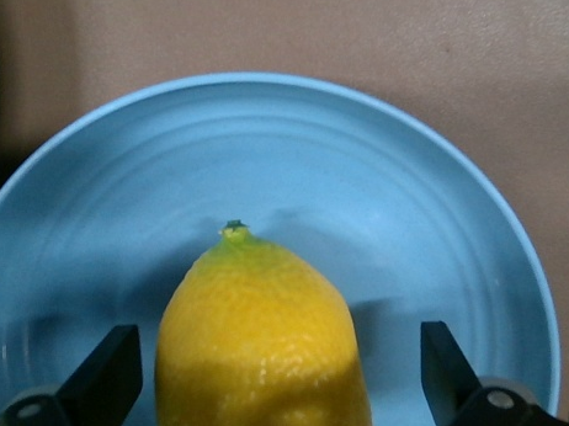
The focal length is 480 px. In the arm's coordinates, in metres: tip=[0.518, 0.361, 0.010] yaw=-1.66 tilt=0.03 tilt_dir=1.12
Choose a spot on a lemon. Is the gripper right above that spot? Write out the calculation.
Lemon: at (259, 369)
Spot straight below the gripper: (281, 329)
Offset right in the image ≈ -0.001 m
Offset up in the image ≈ 0.012 m, after correcting for the viewing angle (in raw pixels, the point is below the landing spot)
Image right, in the arm's axes = (cos(yaw), sin(yaw)) = (cos(-1.66), sin(-1.66)) = (-0.089, -0.996)
Image up, in the arm's axes = (-sin(yaw), cos(yaw)) = (0.996, -0.089)
Move = offset right × image right + offset up × image up = -0.001 × (-0.089, -0.996) + 0.012 × (0.996, -0.089) = (0.012, 0.000) m
New position = tip + move = (0.518, 0.361) + (0.012, 0.000) = (0.530, 0.361) m
Length of the move = √(0.012² + 0.000²) = 0.012 m
Lined up (within 0.02 m)? 0.012 < 0.02, so yes
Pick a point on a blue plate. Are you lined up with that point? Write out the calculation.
Blue plate: at (84, 245)
Spot straight below the gripper: (281, 329)
Offset right in the image ≈ -0.068 m
Offset up in the image ≈ 0.029 m
Image right, in the arm's axes = (cos(yaw), sin(yaw)) = (cos(-1.66), sin(-1.66)) = (-0.089, -0.996)
Image up, in the arm's axes = (-sin(yaw), cos(yaw)) = (0.996, -0.089)
Move = offset right × image right + offset up × image up = -0.068 × (-0.089, -0.996) + 0.029 × (0.996, -0.089) = (0.035, 0.065) m
New position = tip + move = (0.518, 0.361) + (0.035, 0.065) = (0.553, 0.426) m
Length of the move = √(0.035² + 0.065²) = 0.074 m
Lined up (within 0.02 m)? 0.074 ≥ 0.02, so no
